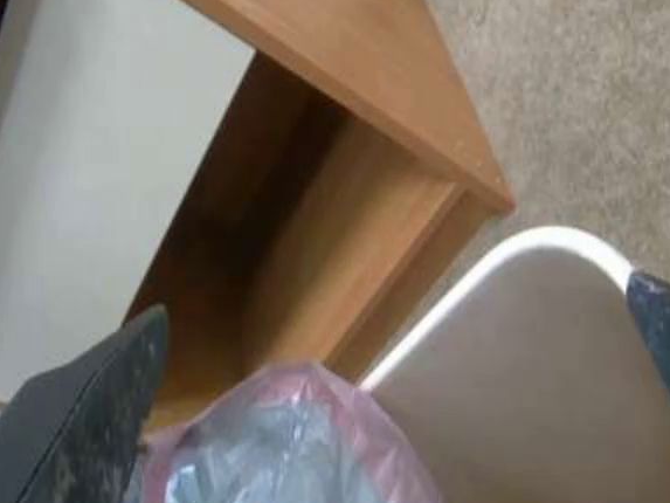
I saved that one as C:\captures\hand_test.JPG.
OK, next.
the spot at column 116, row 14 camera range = 0.38 meters
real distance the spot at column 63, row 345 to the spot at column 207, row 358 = 0.23 meters
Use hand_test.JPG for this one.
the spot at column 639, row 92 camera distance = 0.48 meters
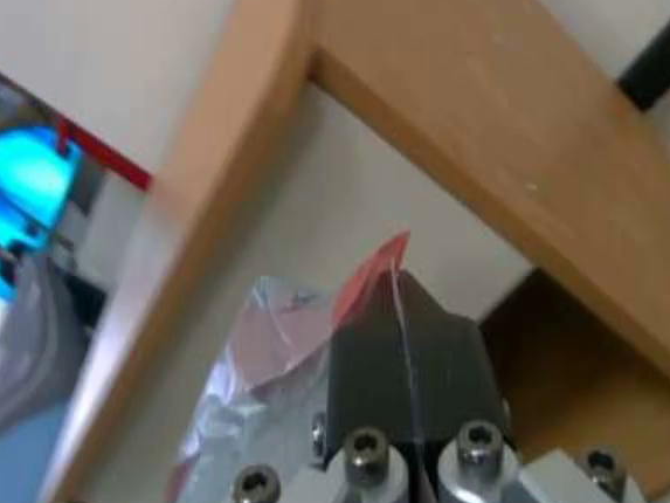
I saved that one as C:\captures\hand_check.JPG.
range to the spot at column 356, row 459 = 0.09 meters
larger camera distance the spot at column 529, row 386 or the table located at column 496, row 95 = the spot at column 529, row 386
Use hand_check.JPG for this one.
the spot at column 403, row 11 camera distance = 0.33 meters
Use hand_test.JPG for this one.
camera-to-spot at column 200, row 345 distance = 0.74 meters
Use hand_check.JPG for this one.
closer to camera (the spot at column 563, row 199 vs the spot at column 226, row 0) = the spot at column 563, row 199
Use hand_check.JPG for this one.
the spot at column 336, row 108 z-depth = 0.27 meters
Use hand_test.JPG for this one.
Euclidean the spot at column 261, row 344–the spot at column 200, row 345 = 0.08 meters
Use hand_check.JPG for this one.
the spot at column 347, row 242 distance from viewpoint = 0.32 meters
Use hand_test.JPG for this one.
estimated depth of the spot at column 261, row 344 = 0.76 meters
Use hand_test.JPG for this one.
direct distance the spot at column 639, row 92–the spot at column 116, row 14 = 0.42 meters
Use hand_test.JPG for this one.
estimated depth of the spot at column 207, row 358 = 0.74 meters
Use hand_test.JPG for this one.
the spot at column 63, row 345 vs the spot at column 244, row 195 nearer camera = the spot at column 63, row 345
